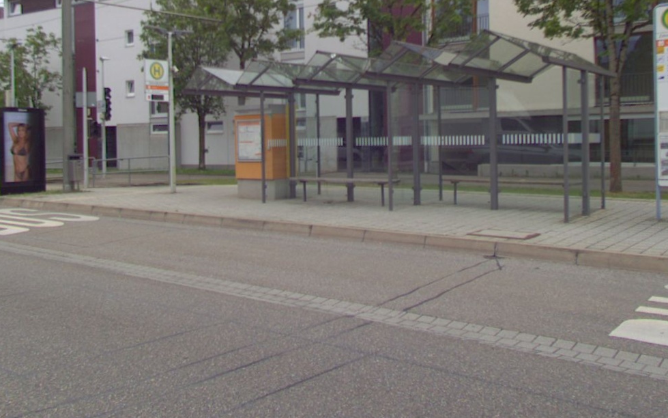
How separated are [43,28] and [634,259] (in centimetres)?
3904

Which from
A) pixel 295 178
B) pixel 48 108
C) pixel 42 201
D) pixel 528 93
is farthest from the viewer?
pixel 48 108

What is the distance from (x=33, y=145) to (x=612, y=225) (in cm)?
1519

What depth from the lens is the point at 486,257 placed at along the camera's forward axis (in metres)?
8.78

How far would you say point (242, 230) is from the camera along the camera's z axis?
11.4 meters

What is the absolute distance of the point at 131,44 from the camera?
36.3 m

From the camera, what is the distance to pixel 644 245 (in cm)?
837

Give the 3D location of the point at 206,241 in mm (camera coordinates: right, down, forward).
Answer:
(-1983, 482, 10468)

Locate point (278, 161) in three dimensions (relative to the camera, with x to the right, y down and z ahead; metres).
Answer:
(-1.19, -0.97, 14.34)

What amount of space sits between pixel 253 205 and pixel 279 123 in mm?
1803

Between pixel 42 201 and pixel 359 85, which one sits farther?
pixel 42 201

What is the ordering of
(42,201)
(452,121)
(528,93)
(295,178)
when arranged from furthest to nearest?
(452,121) > (528,93) > (42,201) > (295,178)

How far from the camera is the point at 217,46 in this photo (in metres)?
30.3

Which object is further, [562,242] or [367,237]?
[367,237]

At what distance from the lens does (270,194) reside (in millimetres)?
14323

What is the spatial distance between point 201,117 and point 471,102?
12198 millimetres

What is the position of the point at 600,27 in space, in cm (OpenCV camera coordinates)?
(777, -518, 2021)

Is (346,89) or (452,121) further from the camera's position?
(452,121)

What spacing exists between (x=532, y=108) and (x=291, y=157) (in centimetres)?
1433

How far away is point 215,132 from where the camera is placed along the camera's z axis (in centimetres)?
3443

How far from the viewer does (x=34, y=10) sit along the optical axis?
1548 inches

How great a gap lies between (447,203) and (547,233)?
3.65m

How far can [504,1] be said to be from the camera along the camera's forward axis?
85.2ft
